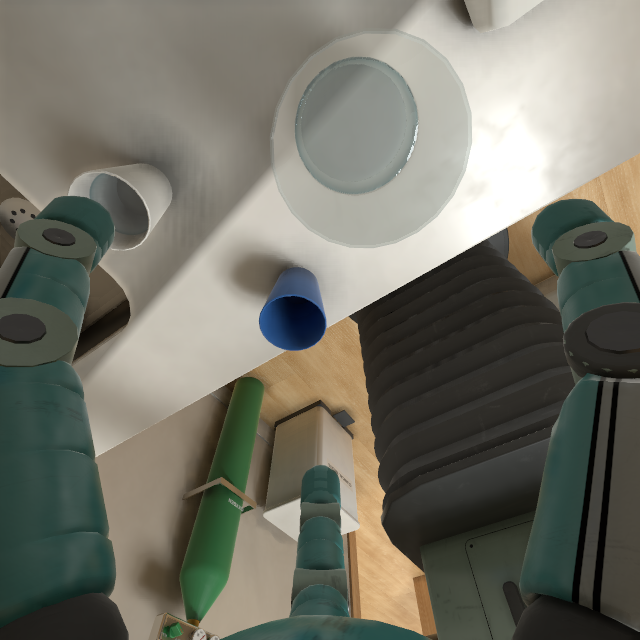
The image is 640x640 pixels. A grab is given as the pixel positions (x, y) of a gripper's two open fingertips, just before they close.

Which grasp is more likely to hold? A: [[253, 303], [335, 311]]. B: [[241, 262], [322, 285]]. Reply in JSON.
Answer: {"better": "A", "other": "finger_hits_object"}

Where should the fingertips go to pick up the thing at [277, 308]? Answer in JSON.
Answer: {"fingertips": [[252, 301], [336, 312]]}

